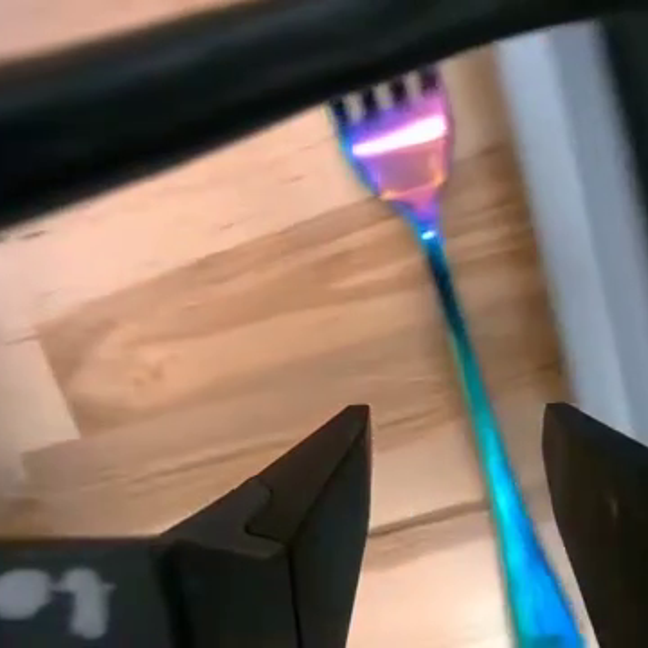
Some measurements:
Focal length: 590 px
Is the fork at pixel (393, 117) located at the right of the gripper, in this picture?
No.
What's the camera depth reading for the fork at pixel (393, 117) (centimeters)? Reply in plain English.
The depth of the fork at pixel (393, 117) is 12.4 cm.
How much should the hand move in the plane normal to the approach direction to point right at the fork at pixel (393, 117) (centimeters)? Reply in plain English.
The in-plane displacement from the gripper axis to the fork at pixel (393, 117) amounts to 1.4 cm left and 5.5 cm up.
